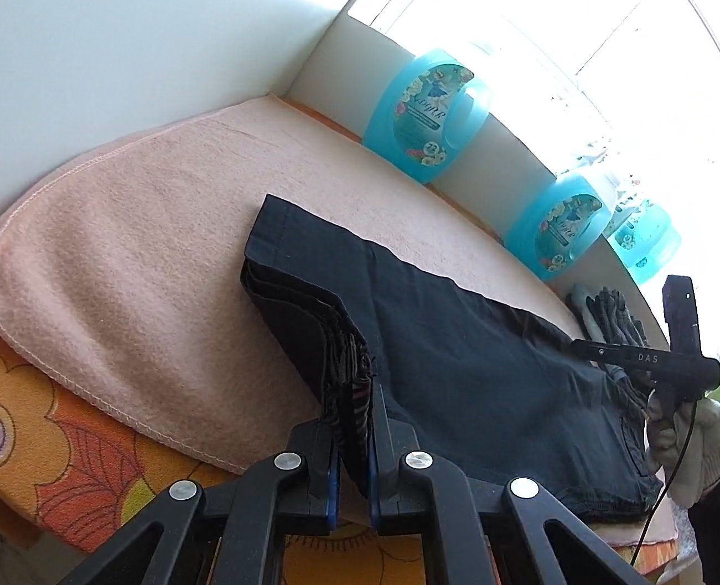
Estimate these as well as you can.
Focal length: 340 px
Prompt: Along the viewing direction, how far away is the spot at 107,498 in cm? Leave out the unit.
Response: 7.1

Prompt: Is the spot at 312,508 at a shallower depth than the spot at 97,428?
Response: Yes

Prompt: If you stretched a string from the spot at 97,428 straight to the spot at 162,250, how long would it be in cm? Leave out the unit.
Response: 9.6

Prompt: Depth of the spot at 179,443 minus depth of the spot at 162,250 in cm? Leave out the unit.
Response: -5.3

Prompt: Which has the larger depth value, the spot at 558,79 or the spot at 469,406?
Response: spot at 558,79

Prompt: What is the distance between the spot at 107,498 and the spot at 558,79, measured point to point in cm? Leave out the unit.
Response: 161.1

